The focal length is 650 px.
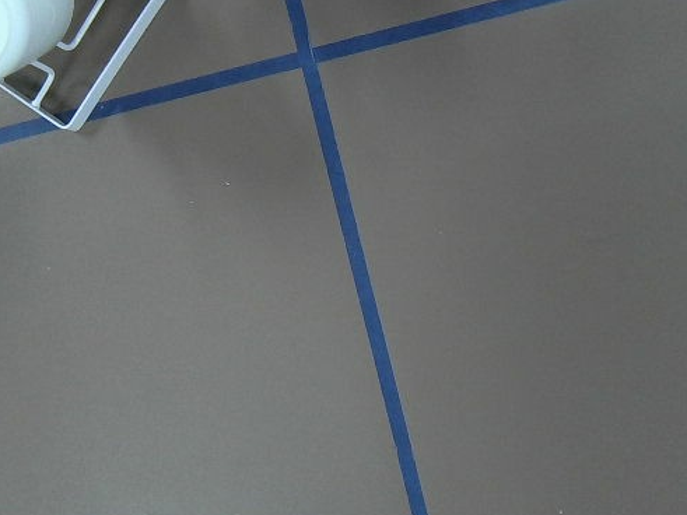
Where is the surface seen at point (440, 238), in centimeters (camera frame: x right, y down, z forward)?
(5.9, -1.2, 39.7)

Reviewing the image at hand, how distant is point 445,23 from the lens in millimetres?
385

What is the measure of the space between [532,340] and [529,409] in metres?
0.043

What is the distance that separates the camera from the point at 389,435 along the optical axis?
0.409 m

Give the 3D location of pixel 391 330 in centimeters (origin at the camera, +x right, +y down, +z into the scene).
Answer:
(3.0, 4.5, 40.3)

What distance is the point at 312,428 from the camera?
1.347ft

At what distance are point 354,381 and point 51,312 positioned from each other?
194mm

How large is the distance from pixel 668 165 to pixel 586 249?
6.9 cm

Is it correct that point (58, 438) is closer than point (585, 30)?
No

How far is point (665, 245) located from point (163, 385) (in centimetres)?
32.1

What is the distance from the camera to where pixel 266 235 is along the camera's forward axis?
401mm

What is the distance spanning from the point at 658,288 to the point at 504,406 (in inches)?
4.65

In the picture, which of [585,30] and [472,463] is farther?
[472,463]

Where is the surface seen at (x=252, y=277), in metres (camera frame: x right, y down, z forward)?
(-0.056, 0.012, 0.403)

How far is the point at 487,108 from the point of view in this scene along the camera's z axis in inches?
15.30

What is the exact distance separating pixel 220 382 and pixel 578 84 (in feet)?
0.933

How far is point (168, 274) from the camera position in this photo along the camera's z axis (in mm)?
405

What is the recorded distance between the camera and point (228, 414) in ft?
1.351

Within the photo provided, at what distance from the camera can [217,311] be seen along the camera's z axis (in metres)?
0.406

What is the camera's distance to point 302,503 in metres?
0.415
